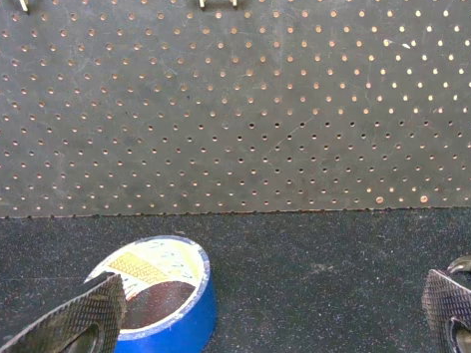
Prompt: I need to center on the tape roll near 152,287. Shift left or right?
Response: left

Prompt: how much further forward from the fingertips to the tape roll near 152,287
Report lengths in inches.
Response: 5.1 inches

